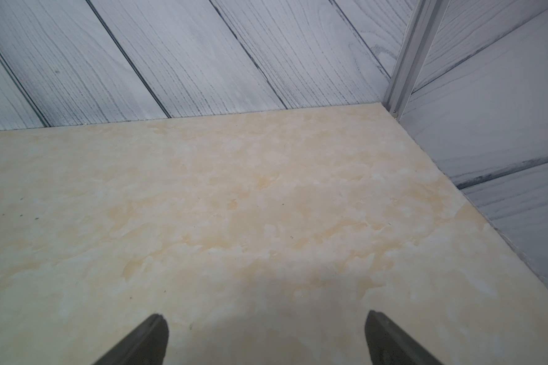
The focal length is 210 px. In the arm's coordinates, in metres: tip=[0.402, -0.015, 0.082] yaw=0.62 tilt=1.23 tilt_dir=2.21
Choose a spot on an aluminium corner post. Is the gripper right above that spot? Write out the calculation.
Aluminium corner post: pixel (409, 54)
Going straight down, the gripper lands at: (273, 350)
Gap right in the image ≈ 0.228 m
Gap up in the image ≈ 0.363 m
Image right, in the arm's axes = (cos(yaw), sin(yaw)) = (cos(0.62), sin(0.62)) = (0.814, 0.581)
Image up, in the arm's axes = (-sin(yaw), cos(yaw)) = (-0.581, 0.814)
Move = gap right × image right + gap up × image up = 0.228 × (0.814, 0.581) + 0.363 × (-0.581, 0.814) = (-0.025, 0.428) m
Goal = tip + move = (0.402, -0.015) + (-0.025, 0.428) = (0.377, 0.413) m
Distance to move = √((-0.025)² + 0.428²) = 0.429 m
Lined up (within 0.02 m)? 0.429 ≥ 0.02, so no
